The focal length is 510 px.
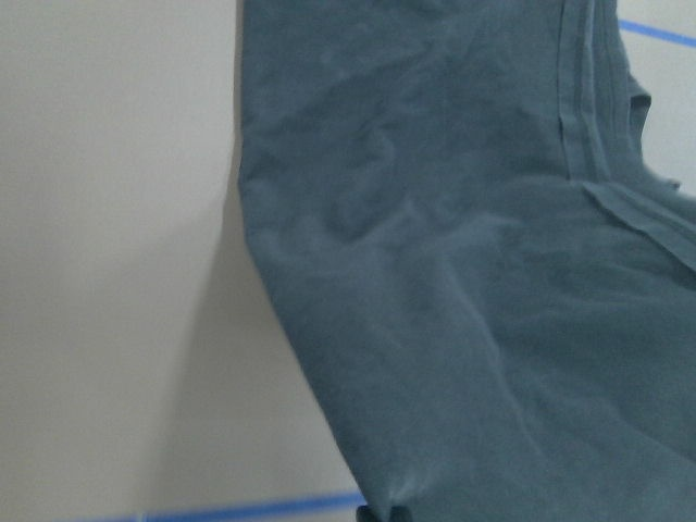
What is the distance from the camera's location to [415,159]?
1.197 ft

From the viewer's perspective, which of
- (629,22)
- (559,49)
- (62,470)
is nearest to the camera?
(62,470)

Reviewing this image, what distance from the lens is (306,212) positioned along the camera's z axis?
331 millimetres

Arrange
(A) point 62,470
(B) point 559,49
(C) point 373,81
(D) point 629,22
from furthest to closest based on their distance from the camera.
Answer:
(D) point 629,22 > (B) point 559,49 > (C) point 373,81 > (A) point 62,470

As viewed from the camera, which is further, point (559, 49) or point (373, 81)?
point (559, 49)

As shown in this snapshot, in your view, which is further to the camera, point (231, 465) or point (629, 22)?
point (629, 22)

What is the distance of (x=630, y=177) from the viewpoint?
1.360 feet

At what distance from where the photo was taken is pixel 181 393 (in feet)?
1.04

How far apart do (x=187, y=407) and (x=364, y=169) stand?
0.638 feet

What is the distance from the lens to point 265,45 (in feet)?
1.15

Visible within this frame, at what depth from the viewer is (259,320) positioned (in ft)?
1.10

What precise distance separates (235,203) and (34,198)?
11.8 cm

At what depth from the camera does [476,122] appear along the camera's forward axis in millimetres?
388

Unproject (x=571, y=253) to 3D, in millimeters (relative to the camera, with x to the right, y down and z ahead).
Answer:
(161, -7, 364)

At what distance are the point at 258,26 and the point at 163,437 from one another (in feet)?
0.92

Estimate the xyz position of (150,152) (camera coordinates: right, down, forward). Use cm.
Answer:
(-12.7, -7.1, 32.5)

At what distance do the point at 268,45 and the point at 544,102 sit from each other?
220 mm

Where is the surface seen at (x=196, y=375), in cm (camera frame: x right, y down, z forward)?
(-9.7, 7.1, 32.2)

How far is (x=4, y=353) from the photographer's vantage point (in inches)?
11.41

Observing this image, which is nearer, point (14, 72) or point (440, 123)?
point (14, 72)

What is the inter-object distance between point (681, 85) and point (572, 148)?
17.3cm

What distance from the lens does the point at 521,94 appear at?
0.40m

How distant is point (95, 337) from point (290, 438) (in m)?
0.14
